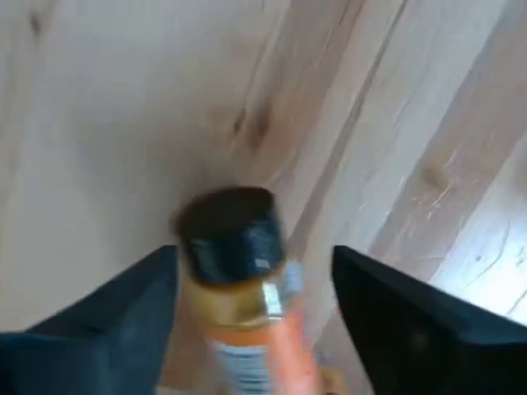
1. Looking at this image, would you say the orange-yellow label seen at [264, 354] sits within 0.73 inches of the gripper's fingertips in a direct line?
Nope.
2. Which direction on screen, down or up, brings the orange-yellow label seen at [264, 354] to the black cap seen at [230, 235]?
Up.
